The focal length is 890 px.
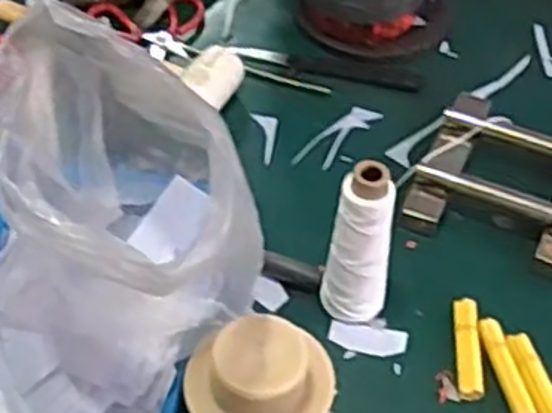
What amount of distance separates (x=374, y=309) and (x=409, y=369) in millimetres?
66

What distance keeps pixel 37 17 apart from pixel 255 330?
10.59 inches

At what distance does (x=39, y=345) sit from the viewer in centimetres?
71.9

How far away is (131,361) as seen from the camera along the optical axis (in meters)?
0.690

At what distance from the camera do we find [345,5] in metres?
1.067

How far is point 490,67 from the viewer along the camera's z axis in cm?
108.2

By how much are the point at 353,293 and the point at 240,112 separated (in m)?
0.294

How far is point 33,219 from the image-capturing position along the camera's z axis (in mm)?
589

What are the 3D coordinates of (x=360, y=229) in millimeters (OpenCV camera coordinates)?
(71, 19, 739)

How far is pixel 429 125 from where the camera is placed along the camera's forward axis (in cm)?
100.7

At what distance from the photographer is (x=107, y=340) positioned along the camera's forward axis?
69.1 cm

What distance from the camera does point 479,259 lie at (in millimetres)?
878

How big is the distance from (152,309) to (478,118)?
0.458 m

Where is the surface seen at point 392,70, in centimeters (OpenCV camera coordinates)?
(13.9, -16.2, 106.7)

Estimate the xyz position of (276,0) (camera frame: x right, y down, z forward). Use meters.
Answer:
(0.001, -0.270, 1.189)

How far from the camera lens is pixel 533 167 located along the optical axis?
3.068 ft

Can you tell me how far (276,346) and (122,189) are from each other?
0.211m
